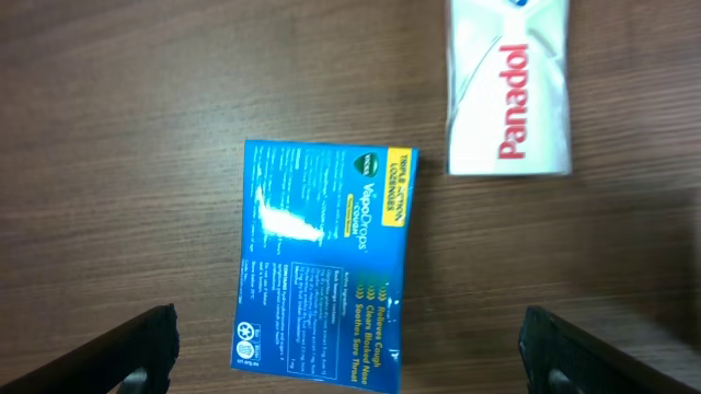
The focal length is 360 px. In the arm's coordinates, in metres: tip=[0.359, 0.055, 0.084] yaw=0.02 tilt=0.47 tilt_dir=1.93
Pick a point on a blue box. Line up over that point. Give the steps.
Blue box: at (330, 192)
Spot straight below the gripper: (371, 275)
Offset right in the picture ~ -0.018 m
Offset up in the picture ~ 0.035 m
Picture right, in the arm's axes = (cos(yaw), sin(yaw)) = (cos(0.02), sin(0.02)) = (1.000, 0.020)
Picture up, in the arm's axes = (-sin(yaw), cos(yaw)) = (-0.020, 1.000)
Move = offset right * picture right + offset up * picture up = -0.018 * (1.000, 0.020) + 0.035 * (-0.020, 1.000) = (-0.019, 0.035) m
Target = tip + move = (0.359, 0.055) + (-0.019, 0.035) = (0.340, 0.090) m
Length of the move = sqrt((-0.019)**2 + 0.035**2) = 0.040 m
Lined up before moving (within 0.02 m)? 0.040 >= 0.02, so no
